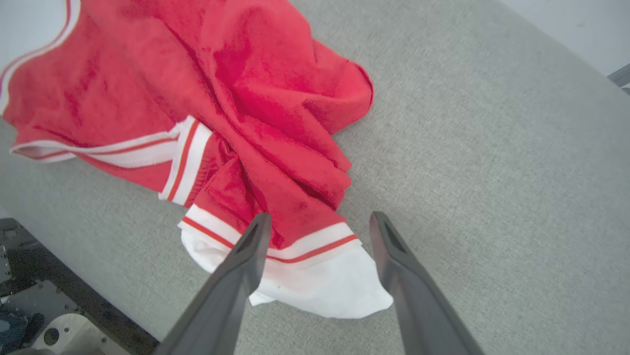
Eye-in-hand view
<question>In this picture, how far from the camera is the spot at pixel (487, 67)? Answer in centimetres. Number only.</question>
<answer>24</answer>
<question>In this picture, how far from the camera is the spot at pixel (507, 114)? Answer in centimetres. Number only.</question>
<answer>23</answer>
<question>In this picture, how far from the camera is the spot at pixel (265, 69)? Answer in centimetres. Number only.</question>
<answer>16</answer>
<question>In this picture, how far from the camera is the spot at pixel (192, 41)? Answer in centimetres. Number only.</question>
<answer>18</answer>
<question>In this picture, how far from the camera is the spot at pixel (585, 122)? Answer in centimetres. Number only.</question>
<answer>24</answer>
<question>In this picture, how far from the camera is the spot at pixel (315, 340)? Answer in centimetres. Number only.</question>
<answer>19</answer>
